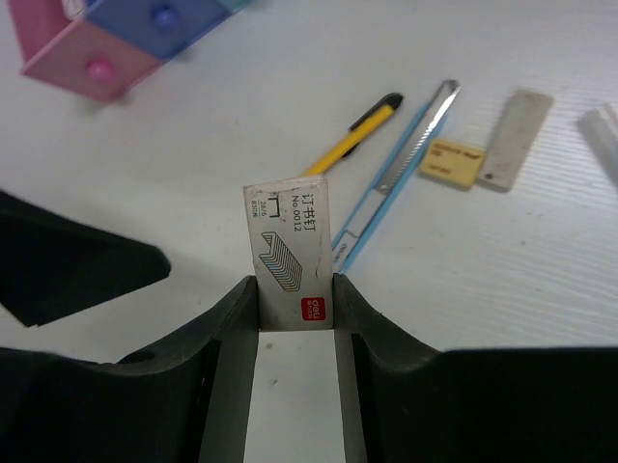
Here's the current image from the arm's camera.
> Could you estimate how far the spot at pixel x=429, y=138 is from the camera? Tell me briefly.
Roughly 23.8 cm.
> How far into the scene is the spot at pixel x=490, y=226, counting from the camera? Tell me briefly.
I'd say 22.7 cm.
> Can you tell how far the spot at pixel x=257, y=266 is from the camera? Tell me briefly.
Roughly 14.0 cm.
